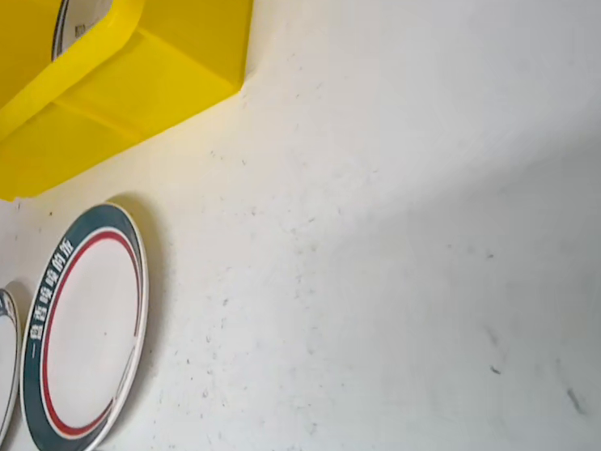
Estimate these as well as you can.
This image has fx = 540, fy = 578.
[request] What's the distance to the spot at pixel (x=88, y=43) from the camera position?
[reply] Approx. 11in.
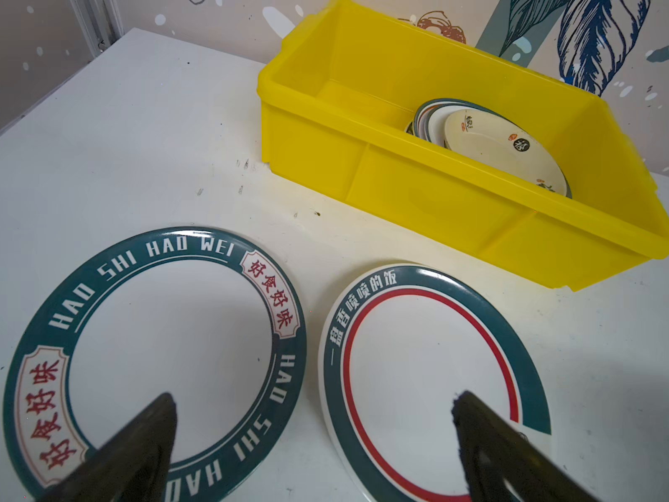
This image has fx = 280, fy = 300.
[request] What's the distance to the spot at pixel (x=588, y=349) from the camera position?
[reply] Approx. 12in.
